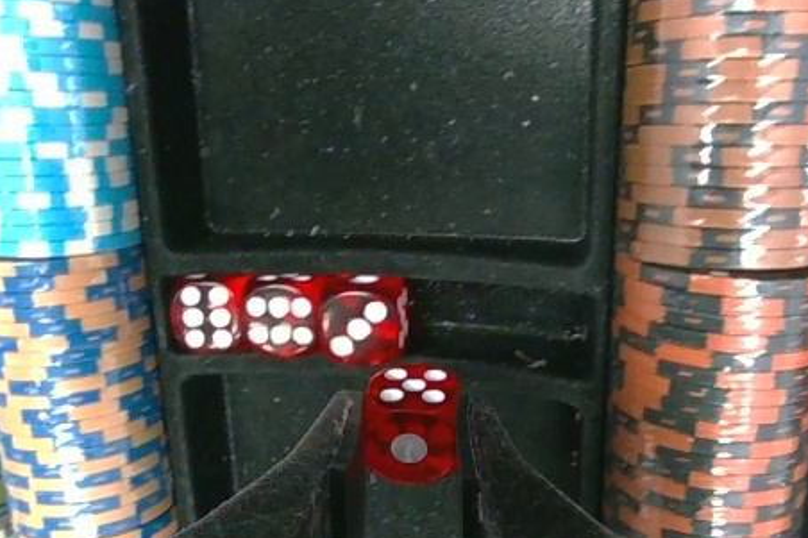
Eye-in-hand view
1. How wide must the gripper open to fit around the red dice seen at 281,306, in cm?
1.7
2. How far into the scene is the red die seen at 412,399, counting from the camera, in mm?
141
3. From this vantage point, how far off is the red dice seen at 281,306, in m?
0.170
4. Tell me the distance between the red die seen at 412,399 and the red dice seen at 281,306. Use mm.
45
